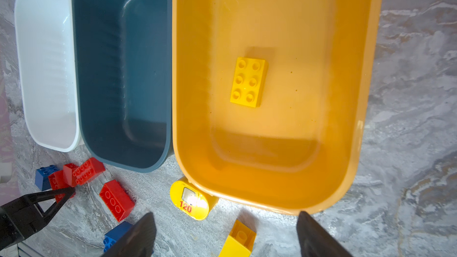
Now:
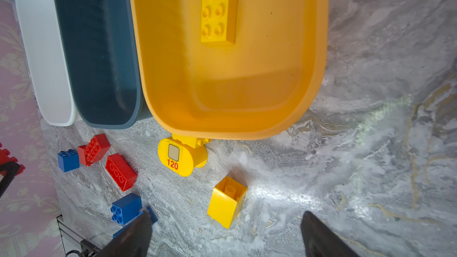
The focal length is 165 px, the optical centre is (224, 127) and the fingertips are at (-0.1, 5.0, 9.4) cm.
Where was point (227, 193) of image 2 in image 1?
[239, 239]
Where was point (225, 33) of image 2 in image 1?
[256, 101]
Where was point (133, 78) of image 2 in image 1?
[148, 111]
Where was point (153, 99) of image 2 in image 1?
[182, 153]
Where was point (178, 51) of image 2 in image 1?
[203, 101]
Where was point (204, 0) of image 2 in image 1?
[238, 68]
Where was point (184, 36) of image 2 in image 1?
[209, 87]
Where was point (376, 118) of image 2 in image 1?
[375, 193]
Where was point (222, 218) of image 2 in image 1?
out of view
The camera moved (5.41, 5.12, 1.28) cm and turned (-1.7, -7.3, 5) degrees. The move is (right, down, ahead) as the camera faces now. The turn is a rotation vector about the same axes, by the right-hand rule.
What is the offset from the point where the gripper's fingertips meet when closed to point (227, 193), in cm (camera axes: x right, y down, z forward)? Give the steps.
Same point in image 1: (239, 239)
Lens distortion: small
With the camera's turn undone = (239, 239) rotated by (1.7, 7.3, -5) degrees = (270, 232)
Shift in x = 270 - 227 = 43 px
Pixels from centre = 270 - 224 = 46 px
Depth = (focal length * move right - pixels from centre * move ahead) / shift = (165 * 5.41 - 46 * 1.28) / 43 = (892.65 - 58.88) / 43 = 833.77 / 43 = 19.4 cm
Right of the camera ≈ 0.3 cm
Down from the camera ≈ 7.3 cm
Offset = (right, down, depth) - fingertips = (0.3, 7.3, 19.4) - (-0.1, 5.0, 9.4) = (0.4, 2.3, 10.0) cm
Between the fingers? no
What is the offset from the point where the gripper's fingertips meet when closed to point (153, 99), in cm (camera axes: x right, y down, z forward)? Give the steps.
Same point in image 1: (182, 153)
Lens distortion: small
With the camera's turn undone = (182, 153) rotated by (1.7, 7.3, -5) degrees = (206, 150)
Shift in x = 206 - 153 = 53 px
Pixels from centre = 206 - 224 = -18 px
Depth = (focal length * move right - pixels from centre * move ahead) / shift = (165 * 5.41 - (-18) * 1.28) / 53 = (892.65 - (-23.04)) / 53 = 915.69 / 53 = 17.3 cm
Right of the camera ≈ -7.5 cm
Down from the camera ≈ -2.7 cm
Offset = (right, down, depth) - fingertips = (-7.5, -2.7, 17.3) - (-0.1, 5.0, 9.4) = (-7.4, -7.7, 7.9) cm
Between the fingers? no
